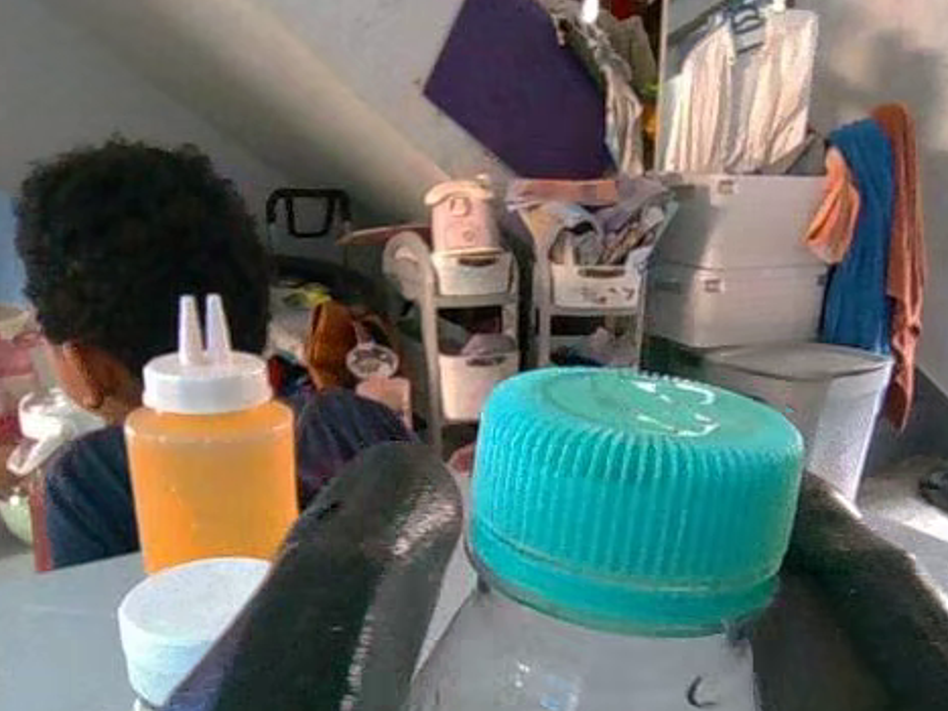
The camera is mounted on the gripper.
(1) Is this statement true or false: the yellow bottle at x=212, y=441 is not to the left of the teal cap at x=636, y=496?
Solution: false
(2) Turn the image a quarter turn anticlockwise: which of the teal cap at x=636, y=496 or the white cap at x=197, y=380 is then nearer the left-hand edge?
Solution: the white cap
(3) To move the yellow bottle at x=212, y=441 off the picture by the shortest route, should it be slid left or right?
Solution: left
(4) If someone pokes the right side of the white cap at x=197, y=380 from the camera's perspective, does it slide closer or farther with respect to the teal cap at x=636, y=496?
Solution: farther
